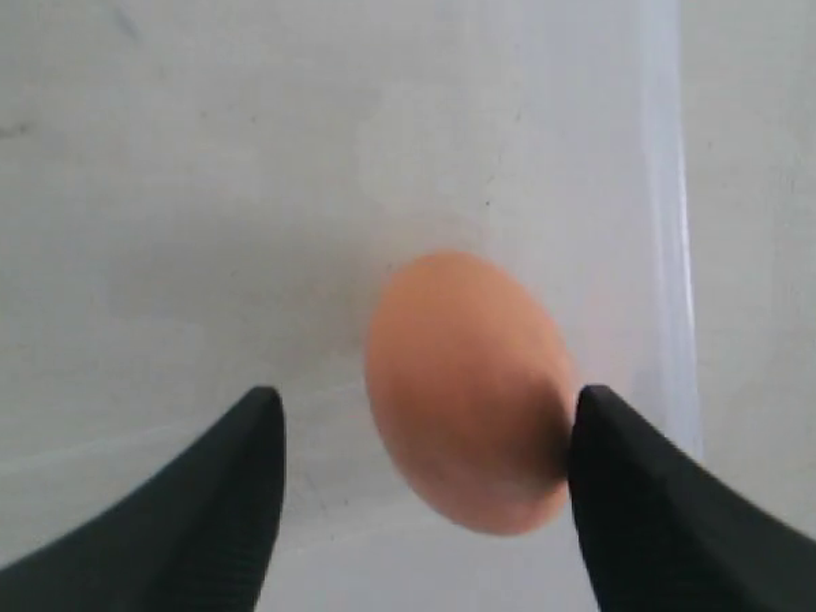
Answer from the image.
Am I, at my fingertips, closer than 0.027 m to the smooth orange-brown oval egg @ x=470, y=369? Yes
